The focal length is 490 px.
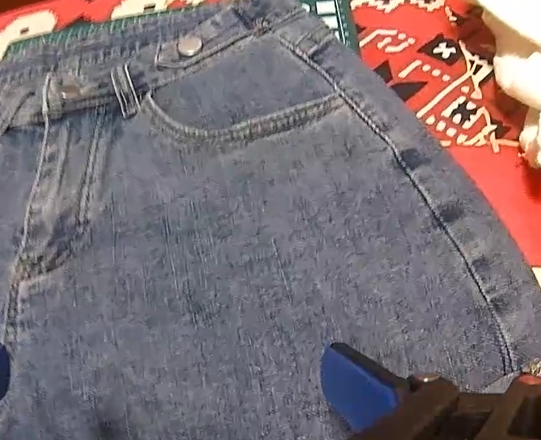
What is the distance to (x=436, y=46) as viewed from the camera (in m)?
0.301

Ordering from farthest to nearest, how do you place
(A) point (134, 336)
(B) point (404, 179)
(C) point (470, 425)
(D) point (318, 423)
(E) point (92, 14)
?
1. (E) point (92, 14)
2. (B) point (404, 179)
3. (A) point (134, 336)
4. (D) point (318, 423)
5. (C) point (470, 425)

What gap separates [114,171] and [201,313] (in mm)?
102

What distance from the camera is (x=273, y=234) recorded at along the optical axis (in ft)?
0.766

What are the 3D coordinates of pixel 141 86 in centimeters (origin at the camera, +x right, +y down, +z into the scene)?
(-8.2, -8.8, 30.0)

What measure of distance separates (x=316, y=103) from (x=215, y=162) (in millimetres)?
66

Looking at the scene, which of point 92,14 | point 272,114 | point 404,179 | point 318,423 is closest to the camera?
point 318,423

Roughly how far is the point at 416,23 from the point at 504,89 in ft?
0.318

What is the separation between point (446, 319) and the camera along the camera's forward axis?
20.5 cm

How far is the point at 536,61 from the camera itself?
22.9cm

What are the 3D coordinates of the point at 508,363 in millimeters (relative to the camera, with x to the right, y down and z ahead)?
(107, 60, 187)

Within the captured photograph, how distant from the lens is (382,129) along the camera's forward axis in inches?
10.13

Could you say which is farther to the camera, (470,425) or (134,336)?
(134,336)

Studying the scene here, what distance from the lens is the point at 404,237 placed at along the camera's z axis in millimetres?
224

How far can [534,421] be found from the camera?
7.7cm

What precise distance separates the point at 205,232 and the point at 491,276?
0.140 meters

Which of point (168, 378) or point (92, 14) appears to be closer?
point (168, 378)

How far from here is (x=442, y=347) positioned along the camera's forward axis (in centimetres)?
19.9

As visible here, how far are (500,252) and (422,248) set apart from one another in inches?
1.55

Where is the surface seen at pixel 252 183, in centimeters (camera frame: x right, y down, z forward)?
(-0.9, -1.9, 25.1)

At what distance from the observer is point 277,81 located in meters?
0.283

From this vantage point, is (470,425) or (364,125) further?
(364,125)
